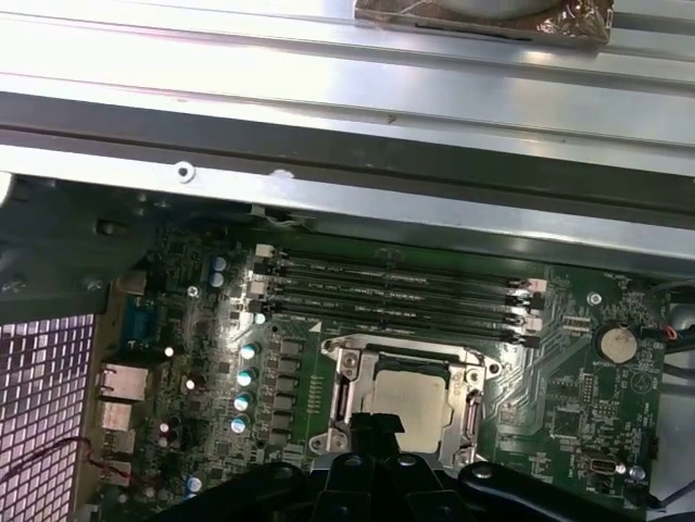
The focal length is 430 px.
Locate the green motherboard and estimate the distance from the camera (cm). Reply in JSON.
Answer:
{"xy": [565, 404], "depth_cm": 24.7}

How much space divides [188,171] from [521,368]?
21.7 cm

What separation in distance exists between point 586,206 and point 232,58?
242 millimetres

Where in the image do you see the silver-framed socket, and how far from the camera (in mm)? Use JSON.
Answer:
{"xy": [407, 401], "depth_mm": 241}

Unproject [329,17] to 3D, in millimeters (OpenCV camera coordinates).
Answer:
(-10, -161, 275)

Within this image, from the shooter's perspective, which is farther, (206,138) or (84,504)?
(84,504)

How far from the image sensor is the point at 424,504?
0.091 m

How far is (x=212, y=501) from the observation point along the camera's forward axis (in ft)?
0.314

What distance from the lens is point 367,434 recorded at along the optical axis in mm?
141

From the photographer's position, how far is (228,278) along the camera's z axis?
252 millimetres

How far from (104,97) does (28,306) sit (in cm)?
16.0

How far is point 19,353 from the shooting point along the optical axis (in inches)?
6.61

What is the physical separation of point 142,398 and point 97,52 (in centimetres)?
21.4

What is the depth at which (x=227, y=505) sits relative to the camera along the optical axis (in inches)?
3.74

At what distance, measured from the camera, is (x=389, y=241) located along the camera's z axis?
248mm

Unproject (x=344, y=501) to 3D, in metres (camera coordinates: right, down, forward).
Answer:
(0.000, 0.050, 0.092)

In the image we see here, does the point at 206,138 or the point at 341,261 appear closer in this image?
the point at 206,138

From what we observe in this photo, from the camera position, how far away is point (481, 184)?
99mm

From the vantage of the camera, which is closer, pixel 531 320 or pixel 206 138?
pixel 206 138
